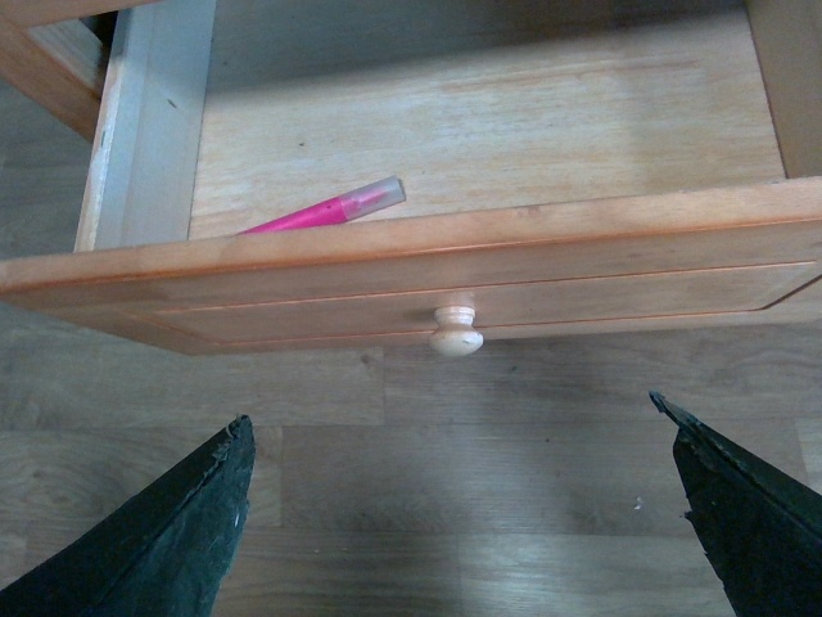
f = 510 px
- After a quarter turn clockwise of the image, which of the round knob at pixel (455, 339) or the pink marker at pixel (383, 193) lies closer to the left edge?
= the round knob
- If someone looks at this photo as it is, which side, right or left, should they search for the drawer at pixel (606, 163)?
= right
